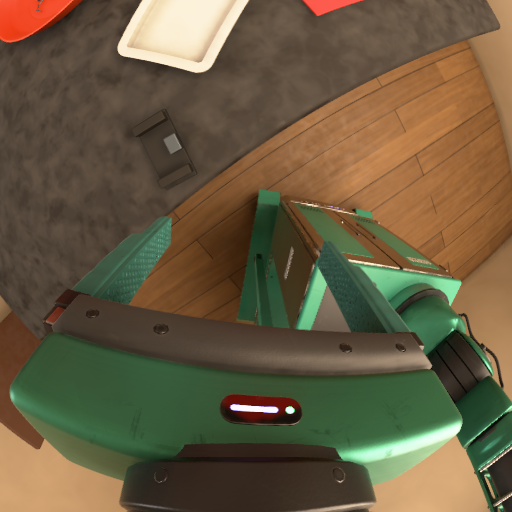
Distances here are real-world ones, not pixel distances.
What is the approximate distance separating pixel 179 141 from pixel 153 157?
0.182 ft

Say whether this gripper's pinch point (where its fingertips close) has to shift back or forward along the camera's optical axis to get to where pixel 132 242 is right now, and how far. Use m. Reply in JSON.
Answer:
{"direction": "back", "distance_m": 0.068}

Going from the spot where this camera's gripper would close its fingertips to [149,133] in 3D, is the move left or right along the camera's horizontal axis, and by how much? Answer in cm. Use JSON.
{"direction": "left", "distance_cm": 17.1}

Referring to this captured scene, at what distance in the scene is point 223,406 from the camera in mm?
49

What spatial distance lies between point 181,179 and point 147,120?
0.117 m

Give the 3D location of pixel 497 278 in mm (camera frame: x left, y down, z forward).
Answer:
(-1713, 160, 1183)

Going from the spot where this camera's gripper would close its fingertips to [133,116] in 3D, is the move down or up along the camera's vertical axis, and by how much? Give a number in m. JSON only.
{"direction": "up", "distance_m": 0.230}

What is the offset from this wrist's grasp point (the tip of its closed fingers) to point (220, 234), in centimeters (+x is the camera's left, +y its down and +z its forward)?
(16.6, -9.3, 100.3)

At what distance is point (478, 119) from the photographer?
93.1cm

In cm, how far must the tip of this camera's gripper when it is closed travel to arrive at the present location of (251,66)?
32.2

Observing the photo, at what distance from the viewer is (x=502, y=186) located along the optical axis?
43.48 inches

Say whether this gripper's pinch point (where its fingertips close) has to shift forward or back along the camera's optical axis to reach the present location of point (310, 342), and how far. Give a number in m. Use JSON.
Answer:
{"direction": "back", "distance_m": 0.132}

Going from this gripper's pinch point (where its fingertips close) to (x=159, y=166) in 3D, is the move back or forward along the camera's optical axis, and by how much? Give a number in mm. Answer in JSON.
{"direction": "forward", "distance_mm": 177}

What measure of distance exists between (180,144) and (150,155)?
60 millimetres

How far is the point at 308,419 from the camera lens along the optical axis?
49mm

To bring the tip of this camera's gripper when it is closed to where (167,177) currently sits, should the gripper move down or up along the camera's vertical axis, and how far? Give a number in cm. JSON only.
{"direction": "up", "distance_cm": 11.5}

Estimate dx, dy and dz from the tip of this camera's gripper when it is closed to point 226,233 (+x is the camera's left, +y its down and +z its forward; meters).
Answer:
(0.136, -0.098, 1.002)

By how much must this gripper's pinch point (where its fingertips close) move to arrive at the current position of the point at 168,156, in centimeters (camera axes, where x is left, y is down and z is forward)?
(13.9, -15.4, 17.1)

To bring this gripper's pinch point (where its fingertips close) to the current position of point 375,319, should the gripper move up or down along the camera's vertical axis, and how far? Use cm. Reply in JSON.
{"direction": "down", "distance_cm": 4.4}

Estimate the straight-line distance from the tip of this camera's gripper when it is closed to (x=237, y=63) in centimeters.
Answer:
32.6
